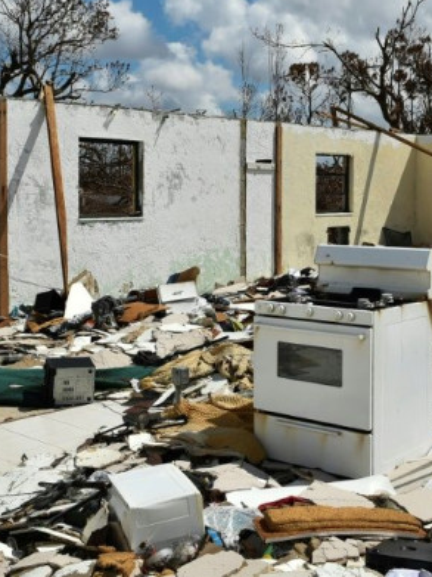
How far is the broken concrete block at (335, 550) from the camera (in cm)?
391.8
